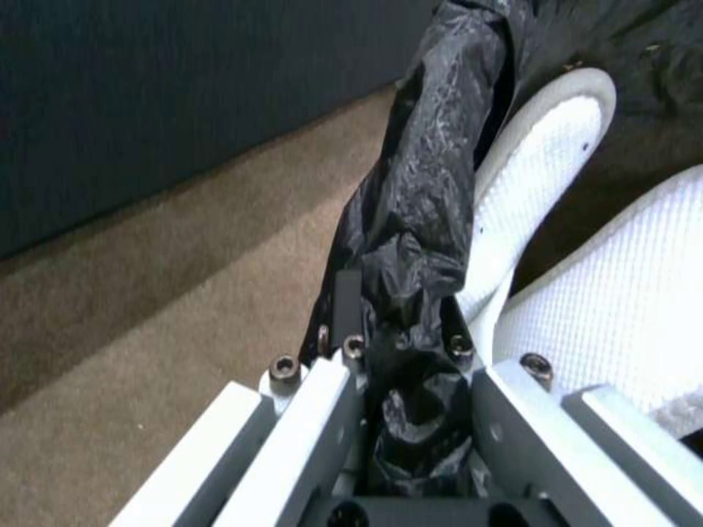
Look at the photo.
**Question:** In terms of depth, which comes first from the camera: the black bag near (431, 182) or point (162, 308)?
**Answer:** the black bag near (431, 182)

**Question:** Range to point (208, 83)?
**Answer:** 12.2 in

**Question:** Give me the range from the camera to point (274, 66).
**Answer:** 13.9 in

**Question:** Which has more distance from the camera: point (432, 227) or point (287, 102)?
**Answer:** point (287, 102)

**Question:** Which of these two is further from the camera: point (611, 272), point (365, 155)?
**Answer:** point (365, 155)

